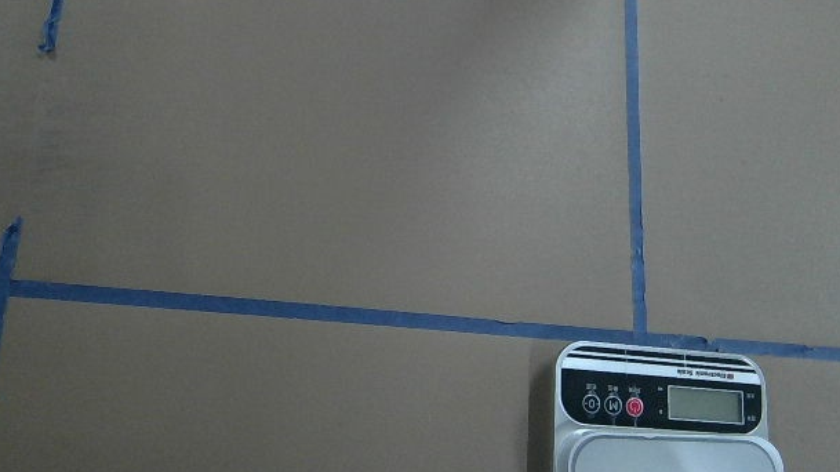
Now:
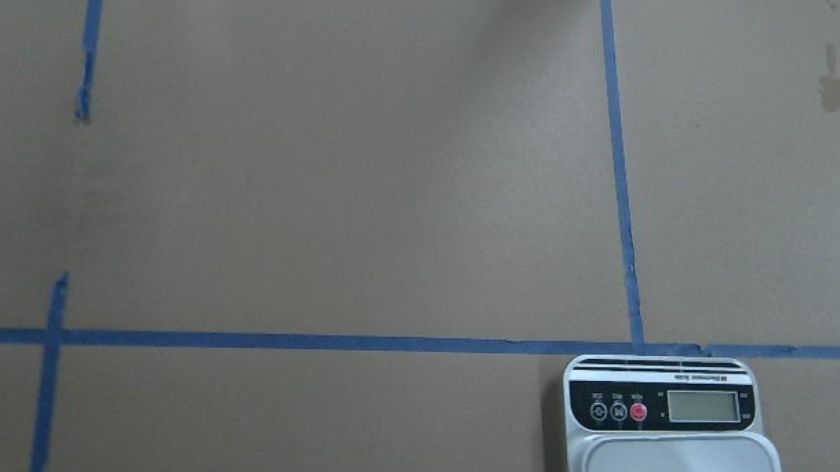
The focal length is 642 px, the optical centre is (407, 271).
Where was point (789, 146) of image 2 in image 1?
[820, 130]
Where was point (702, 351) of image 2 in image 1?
[709, 345]
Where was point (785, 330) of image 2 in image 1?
[801, 328]
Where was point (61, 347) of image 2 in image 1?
[8, 298]
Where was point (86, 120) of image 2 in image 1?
[51, 55]
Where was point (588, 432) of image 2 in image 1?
[578, 425]
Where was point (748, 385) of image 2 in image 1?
[756, 385]
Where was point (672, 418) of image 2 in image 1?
[671, 416]
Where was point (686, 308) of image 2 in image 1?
[694, 298]
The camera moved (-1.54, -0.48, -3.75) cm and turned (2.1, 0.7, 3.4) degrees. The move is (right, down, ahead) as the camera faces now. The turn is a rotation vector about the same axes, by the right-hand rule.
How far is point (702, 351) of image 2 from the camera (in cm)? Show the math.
In image 1: (709, 345)
Lens distortion: small
Without the rotation = (709, 345) rotated by (-2.1, -0.7, -3.4) degrees = (705, 351)
Shift in x = 705 - 702 = 3 px, too small to triangulate
Depth by eye ≈ 48.3 cm
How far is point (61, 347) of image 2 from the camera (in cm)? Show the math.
In image 1: (8, 298)
Lens distortion: small
Without the rotation = (8, 298) rotated by (-2.1, -0.7, -3.4) degrees = (-1, 346)
Shift in x = -1 - 61 = -62 px
Pixels from centre = -1 - 407 = -408 px
Depth = (focal length × move right - pixels from centre × move ahead) / shift = (642 × (-1.54) - (-408) × (-3.75)) / (-62) = (-988.68 - 1530) / (-62) = -2518.68 / (-62) = 40.6 cm
